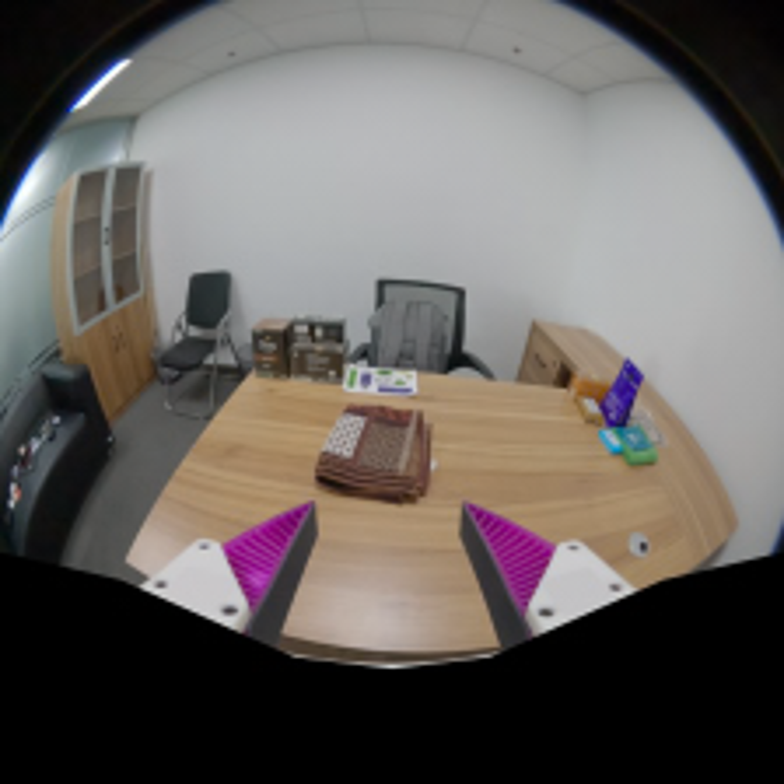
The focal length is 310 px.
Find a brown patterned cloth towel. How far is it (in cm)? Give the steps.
Pixel: (383, 453)
Endpoints: (320, 453), (428, 453)
Apparent size = 428 - 320 = 108 px
Actual size ≈ 20.2 cm
Depth = focal length × actual size / apparent size = 310 × 20.2 / 108 = 58.0 cm
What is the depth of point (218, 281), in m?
1.69
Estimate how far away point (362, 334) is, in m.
1.99
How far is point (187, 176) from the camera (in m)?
1.34
